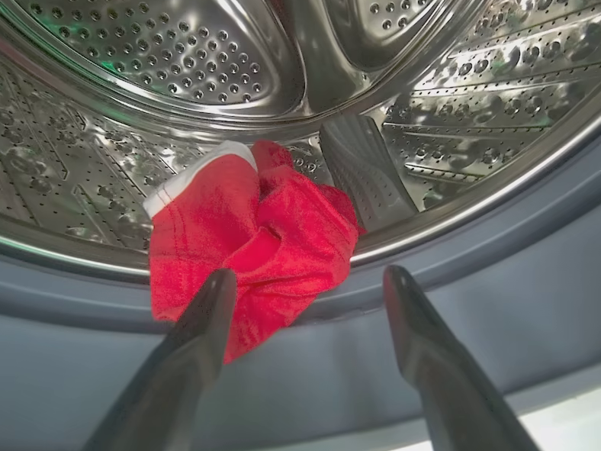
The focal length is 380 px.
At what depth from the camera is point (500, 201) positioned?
0.502 feet

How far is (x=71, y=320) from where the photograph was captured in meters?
0.151

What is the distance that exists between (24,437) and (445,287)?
157 millimetres

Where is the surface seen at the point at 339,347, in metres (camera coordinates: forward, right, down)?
(0.157, 0.016, 0.050)

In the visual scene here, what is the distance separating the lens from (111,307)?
6.38 inches

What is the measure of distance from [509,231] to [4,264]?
0.200 meters

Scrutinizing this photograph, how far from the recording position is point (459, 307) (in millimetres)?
148

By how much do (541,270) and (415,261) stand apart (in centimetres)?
5.0

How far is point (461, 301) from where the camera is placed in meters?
0.150

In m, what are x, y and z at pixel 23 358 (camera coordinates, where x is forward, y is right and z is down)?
(0.132, -0.098, 0.047)

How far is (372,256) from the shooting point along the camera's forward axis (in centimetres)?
18.0

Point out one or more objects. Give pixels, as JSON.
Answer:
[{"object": "grey rubber ring", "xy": [582, 256]}, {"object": "red clothes", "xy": [255, 233]}]

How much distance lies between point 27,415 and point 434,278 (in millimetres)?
156

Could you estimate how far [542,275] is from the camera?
0.436 ft

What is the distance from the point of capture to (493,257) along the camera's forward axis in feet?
0.487
